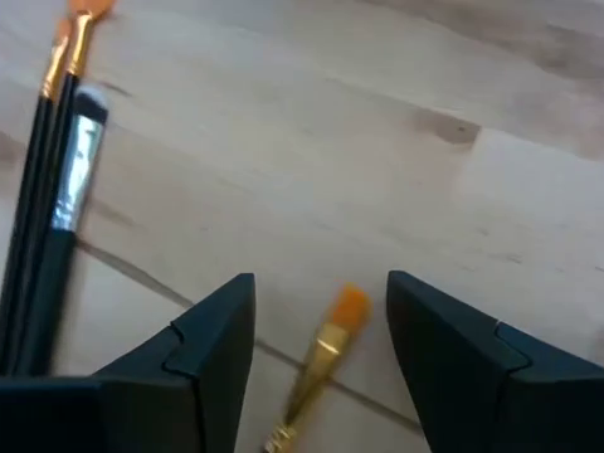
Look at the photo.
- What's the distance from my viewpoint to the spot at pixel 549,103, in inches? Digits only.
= 4.9
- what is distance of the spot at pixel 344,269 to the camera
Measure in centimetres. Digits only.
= 11.6
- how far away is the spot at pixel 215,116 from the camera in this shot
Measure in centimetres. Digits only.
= 13.8
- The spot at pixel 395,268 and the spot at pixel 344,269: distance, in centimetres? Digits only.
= 1.4
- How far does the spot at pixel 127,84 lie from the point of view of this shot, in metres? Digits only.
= 0.148
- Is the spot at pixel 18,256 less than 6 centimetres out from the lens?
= no
